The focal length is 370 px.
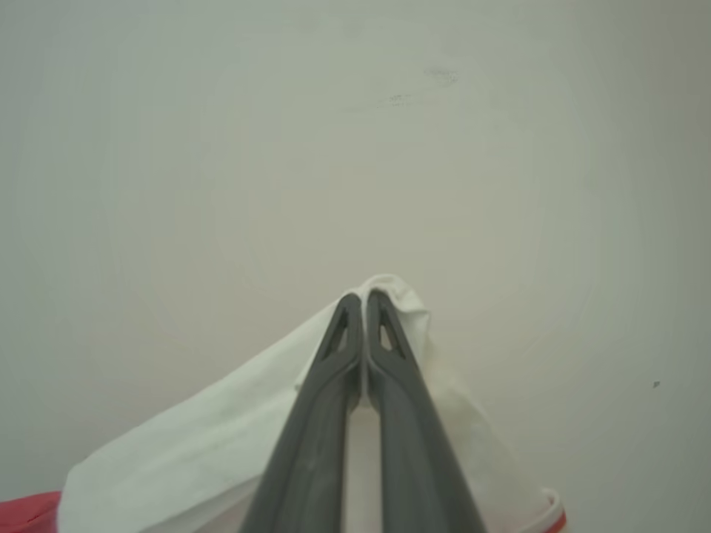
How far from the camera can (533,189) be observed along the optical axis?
32.2cm

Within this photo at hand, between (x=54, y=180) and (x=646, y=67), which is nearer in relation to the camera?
(x=646, y=67)

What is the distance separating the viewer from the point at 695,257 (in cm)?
28.1

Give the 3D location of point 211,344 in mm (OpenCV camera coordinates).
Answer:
(-141, 77, 357)

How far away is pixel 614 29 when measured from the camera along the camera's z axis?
1.051 feet

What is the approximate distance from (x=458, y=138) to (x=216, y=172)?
226mm

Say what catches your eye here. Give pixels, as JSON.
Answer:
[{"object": "garment", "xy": [198, 459]}]

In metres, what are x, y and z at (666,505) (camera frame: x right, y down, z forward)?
(0.283, 0.217, 0.288)

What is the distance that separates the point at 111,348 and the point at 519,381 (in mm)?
404

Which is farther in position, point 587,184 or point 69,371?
point 69,371

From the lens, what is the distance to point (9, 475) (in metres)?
0.396

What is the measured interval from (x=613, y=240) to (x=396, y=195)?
19.1cm

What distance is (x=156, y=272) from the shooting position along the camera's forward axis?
1.212 ft

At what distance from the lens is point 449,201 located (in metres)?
0.332

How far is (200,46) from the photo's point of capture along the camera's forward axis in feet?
1.161

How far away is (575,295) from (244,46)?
37.0 centimetres

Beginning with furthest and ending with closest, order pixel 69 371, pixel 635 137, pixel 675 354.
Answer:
pixel 69 371 → pixel 635 137 → pixel 675 354

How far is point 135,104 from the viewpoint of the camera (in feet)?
1.187
